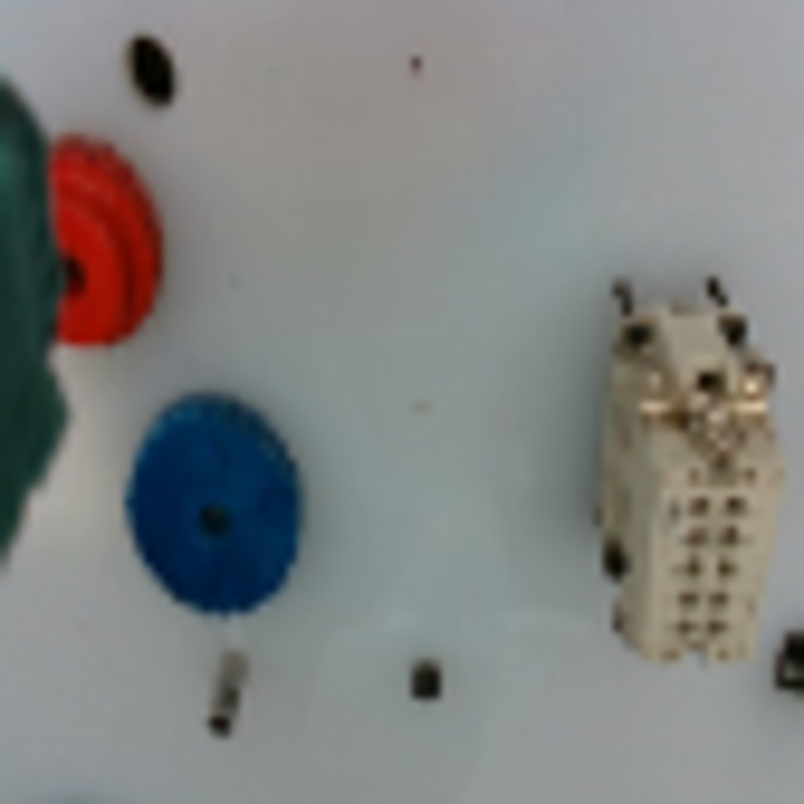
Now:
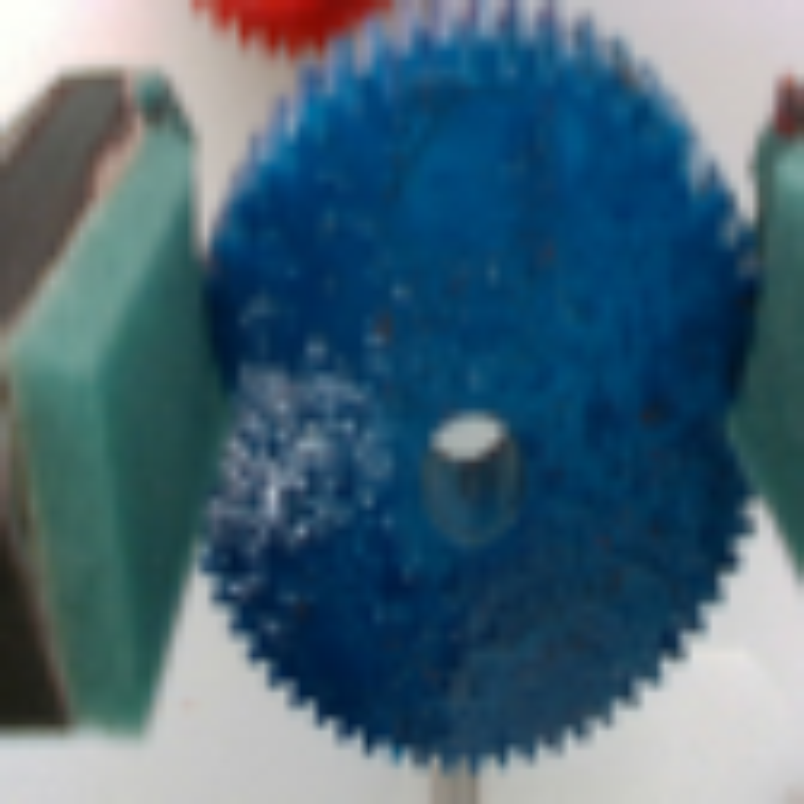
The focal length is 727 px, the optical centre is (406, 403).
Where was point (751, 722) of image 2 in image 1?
out of view
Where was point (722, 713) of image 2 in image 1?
out of view
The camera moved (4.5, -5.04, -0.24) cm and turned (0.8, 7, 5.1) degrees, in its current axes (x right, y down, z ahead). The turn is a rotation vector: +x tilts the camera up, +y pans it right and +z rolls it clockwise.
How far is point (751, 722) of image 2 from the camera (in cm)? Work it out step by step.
Match in image 1: out of view, so can't triangulate
Depth ≈ 30.6 cm
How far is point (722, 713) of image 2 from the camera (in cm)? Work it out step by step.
Match in image 1: out of view, so can't triangulate
Depth ≈ 30.2 cm
